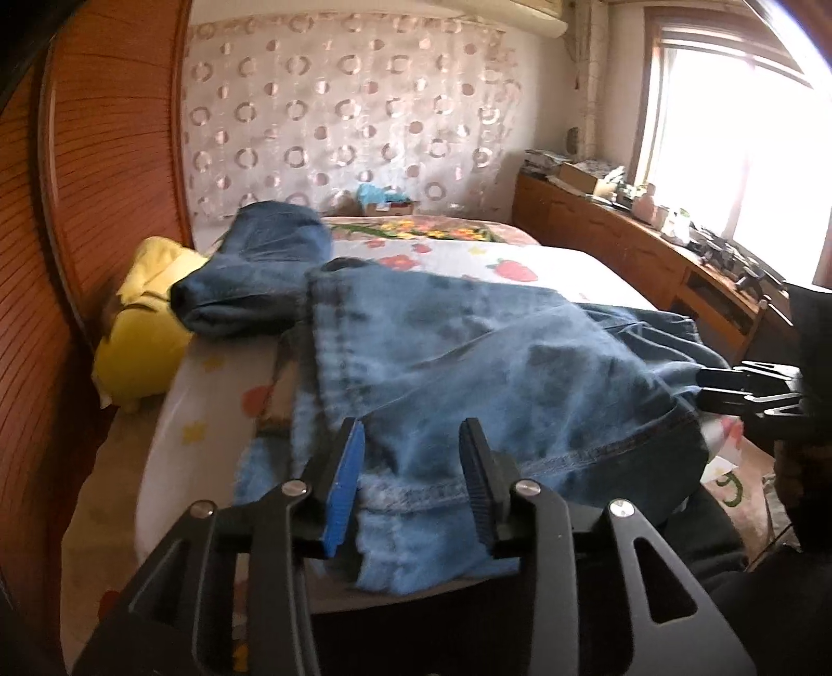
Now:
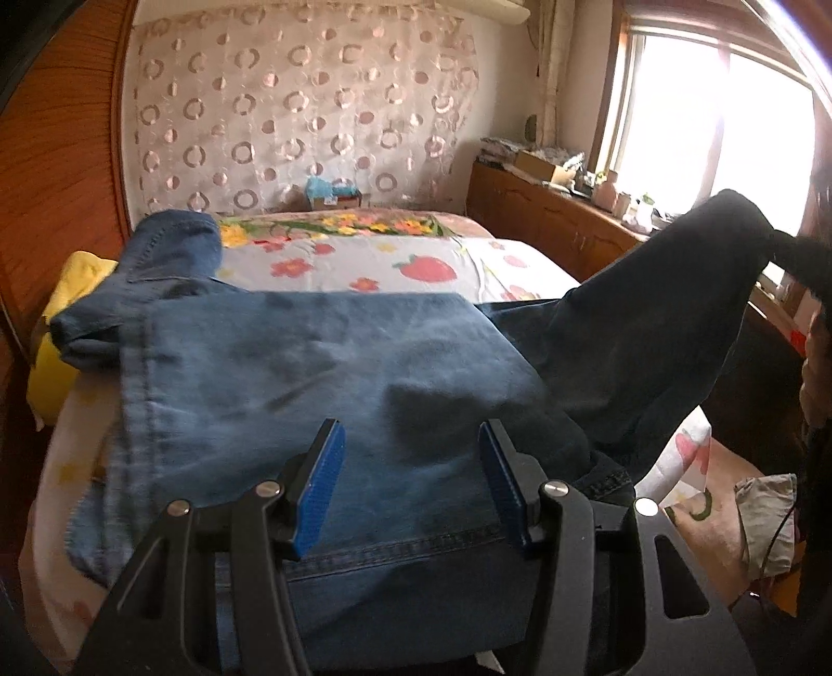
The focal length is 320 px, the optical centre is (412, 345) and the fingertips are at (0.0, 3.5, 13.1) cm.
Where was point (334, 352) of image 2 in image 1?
[486, 324]
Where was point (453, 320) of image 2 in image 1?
[560, 307]
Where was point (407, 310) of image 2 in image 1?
[525, 298]
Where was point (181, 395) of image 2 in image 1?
[371, 348]
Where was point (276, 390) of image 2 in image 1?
[446, 349]
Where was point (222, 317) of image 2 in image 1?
[398, 288]
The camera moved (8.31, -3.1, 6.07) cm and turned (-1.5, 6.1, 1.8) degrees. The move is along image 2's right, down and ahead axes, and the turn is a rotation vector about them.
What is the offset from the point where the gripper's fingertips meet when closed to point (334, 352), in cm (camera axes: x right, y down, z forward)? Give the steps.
In image 1: (486, 324)
Lens distortion: small
Corrected for the turn = (486, 324) rotated by (1.5, -6.1, -1.8) degrees = (450, 314)
Shift in x = 450 - 334 = 116 px
Pixels from centre = 450 - 412 = 38 px
Depth = (focal length * move right - pixels from centre * move ahead) / shift = (320 * 8.31 - 38 * 6.07) / 116 = (2659.2 - 230.66) / 116 = 2428.54 / 116 = 20.9 cm
Right of the camera: about -5.3 cm
Down from the camera: about 0.5 cm
From the fingertips = (right, down, depth) - fingertips = (-5.3, 0.5, 20.9) - (0.0, 3.5, 13.1) = (-5.3, -3.0, 7.8) cm
Would closing now pinch that exact spot? no
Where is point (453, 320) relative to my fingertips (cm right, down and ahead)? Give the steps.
In image 1: (560, 307)
Lens distortion: too large to triangulate
Estimated depth: about 25.3 cm
Right of the camera = (x - centre x) * depth / focal length = (453 - 412) * 25.3 / 320 = 3.2 cm
Down from the camera = (y - centre y) * depth / focal length = (320 - 345) * 25.3 / 320 = -2.0 cm
From the fingertips = (right, down, depth) - fingertips = (3.2, -2.0, 25.3) - (0.0, 3.5, 13.1) = (3.2, -5.5, 12.2) cm
Would closing now pinch that exact spot? no
